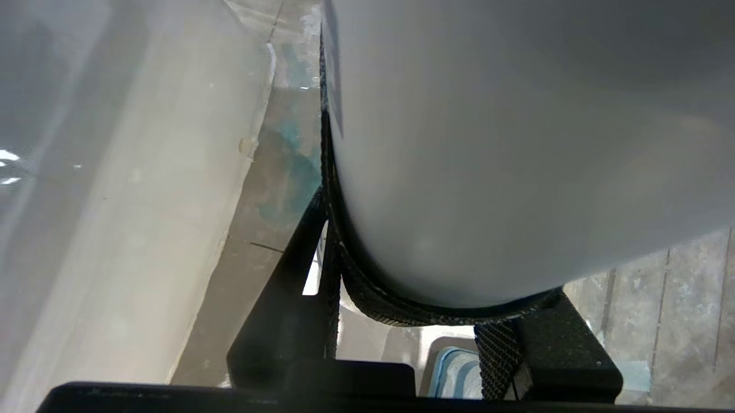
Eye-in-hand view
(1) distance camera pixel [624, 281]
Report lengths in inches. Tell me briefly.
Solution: The distance from the camera to pixel [624, 281] is 17 in.
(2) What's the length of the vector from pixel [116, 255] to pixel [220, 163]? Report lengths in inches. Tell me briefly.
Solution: The distance from pixel [116, 255] to pixel [220, 163] is 5 in.
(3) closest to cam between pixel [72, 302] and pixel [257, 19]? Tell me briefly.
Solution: Of pixel [72, 302] and pixel [257, 19], nearest the camera position is pixel [72, 302].
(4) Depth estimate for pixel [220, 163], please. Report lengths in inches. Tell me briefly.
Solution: Pixel [220, 163] lies at roughly 15 in from the camera.
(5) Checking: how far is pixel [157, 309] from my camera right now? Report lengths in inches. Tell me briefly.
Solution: In camera coordinates, pixel [157, 309] has a depth of 14 in.
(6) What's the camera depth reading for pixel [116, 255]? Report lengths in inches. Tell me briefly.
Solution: The range from the camera to pixel [116, 255] is 13 in.
